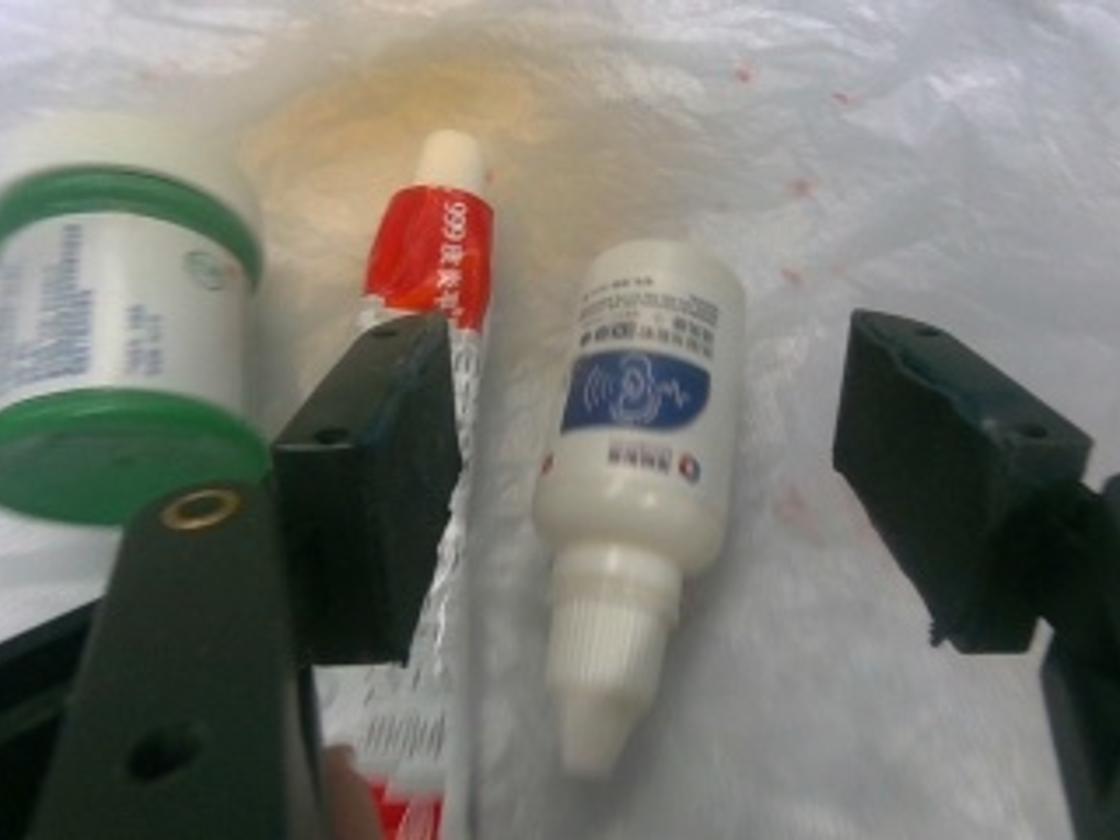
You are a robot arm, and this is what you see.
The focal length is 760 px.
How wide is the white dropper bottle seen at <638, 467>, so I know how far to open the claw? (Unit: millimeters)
29 mm wide.
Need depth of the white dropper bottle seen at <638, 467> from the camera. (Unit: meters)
0.112 m, roughly.
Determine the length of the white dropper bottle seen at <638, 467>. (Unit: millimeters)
I make the white dropper bottle seen at <638, 467> about 86 mm.
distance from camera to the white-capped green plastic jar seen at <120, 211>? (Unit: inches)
Depth: 4.4 in.
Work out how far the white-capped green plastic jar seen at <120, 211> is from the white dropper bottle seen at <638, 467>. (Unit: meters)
I'd say 0.086 m.
